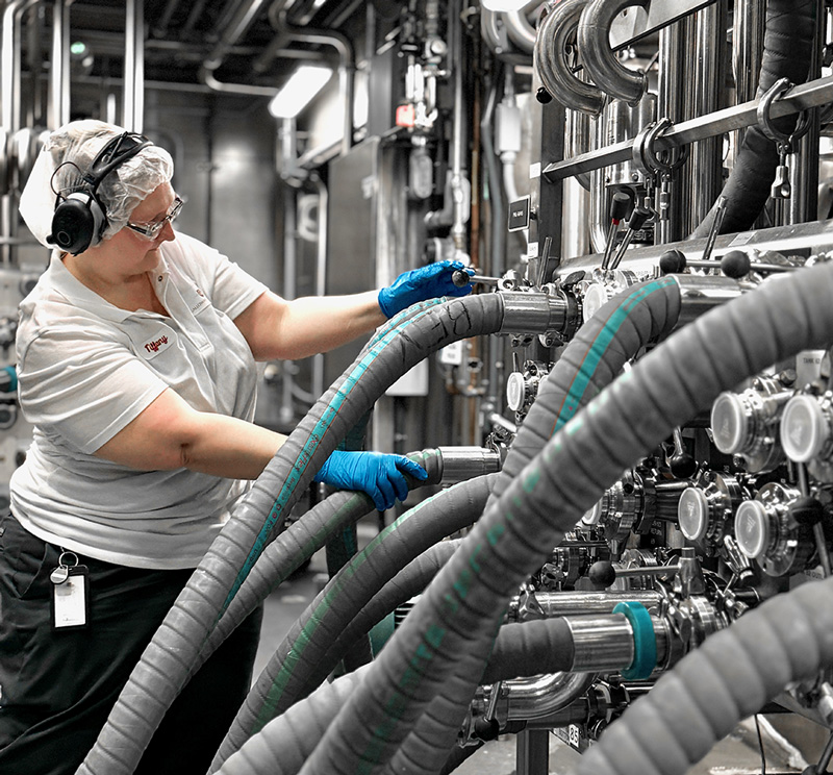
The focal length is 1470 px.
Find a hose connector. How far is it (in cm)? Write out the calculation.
Position in the image: (538, 313)
Endpoints: (504, 310), (578, 316)
Span in pixels = sqrt((578 - 504)^2 + (316 - 310)^2) = 74 px
True span ≈ 12.5 cm
Depth = focal length * true span / span in pixels = 1470 * 12.5 / 74 = 248.3 cm
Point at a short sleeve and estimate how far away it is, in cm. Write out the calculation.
Position in the image: (83, 386)
Endpoints: (18, 373), (152, 400)
Span in pixels = sqrt((152 - 18)^2 + (400 - 373)^2) = 137 px
True span ≈ 25.3 cm
Depth = focal length * true span / span in pixels = 1470 * 25.3 / 137 = 271.5 cm
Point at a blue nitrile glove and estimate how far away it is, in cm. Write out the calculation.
Position in the image: (371, 475)
Endpoints: (321, 469), (424, 480)
Span in pixels = sqrt((424 - 321)^2 + (480 - 469)^2) = 104 px
True span ≈ 18.3 cm
Depth = focal length * true span / span in pixels = 1470 * 18.3 / 104 = 258.7 cm
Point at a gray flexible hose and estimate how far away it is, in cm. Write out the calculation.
Position in the image: (304, 548)
Endpoints: (194, 669), (435, 450)
Span in pixels = sqrt((435 - 194)^2 + (669 - 450)^2) = 326 px
True span ≈ 57.5 cm
Depth = focal length * true span / span in pixels = 1470 * 57.5 / 326 = 259.3 cm
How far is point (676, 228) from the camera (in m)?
2.581
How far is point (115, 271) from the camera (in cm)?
282.6
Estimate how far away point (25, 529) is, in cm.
288.8
